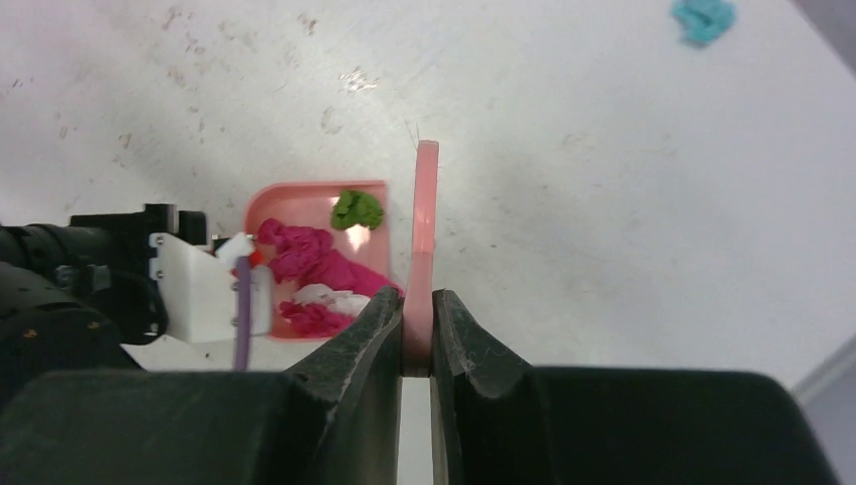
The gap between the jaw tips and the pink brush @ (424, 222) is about 4.7cm.
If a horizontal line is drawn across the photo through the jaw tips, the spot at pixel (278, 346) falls below it.
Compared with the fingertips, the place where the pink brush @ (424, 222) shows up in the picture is higher.
